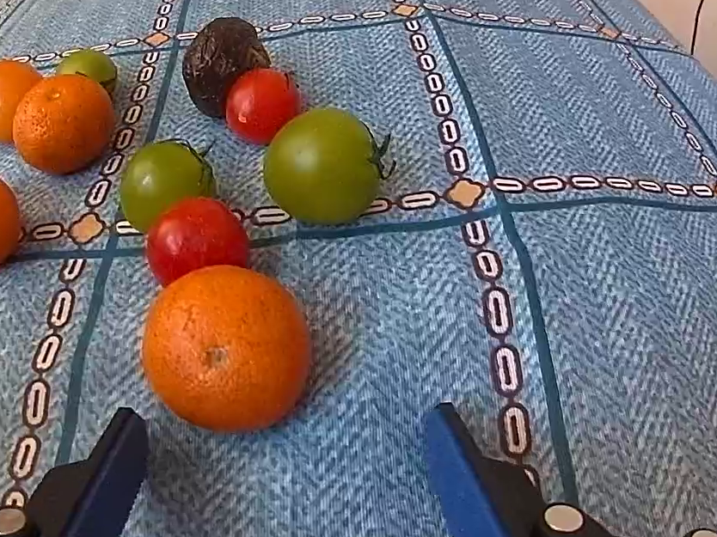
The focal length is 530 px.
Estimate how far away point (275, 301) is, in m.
0.116
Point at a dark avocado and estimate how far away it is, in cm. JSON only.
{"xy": [223, 60], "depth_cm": 18.1}
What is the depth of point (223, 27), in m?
0.183
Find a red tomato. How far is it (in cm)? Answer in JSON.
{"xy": [198, 238], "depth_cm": 13.7}
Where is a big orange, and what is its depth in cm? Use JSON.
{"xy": [228, 348], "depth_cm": 10.9}
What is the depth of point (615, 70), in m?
0.217
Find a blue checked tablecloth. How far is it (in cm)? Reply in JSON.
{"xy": [634, 314], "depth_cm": 13.1}
